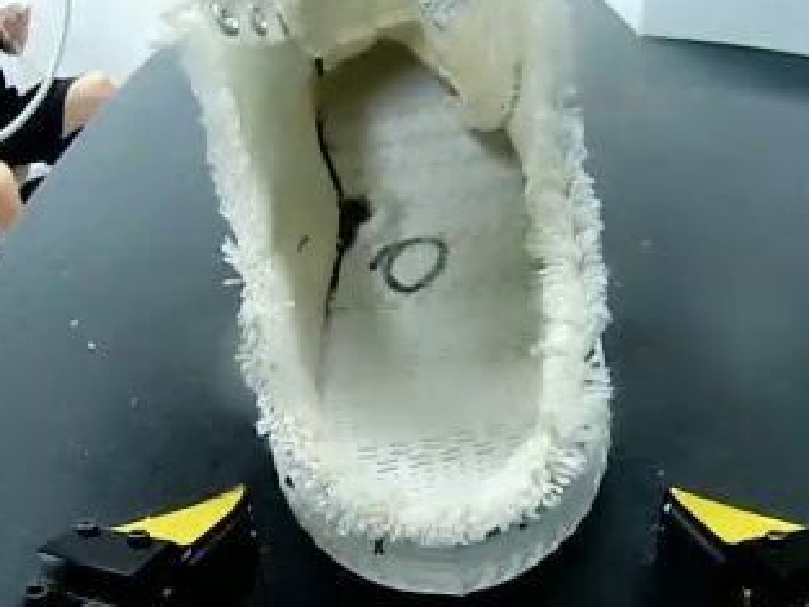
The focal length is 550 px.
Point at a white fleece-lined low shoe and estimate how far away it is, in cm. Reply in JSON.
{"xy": [347, 213], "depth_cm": 16.7}
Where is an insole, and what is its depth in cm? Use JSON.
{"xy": [435, 316], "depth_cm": 14.6}
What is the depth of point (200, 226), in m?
0.199
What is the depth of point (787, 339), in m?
0.149
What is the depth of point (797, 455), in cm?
12.2
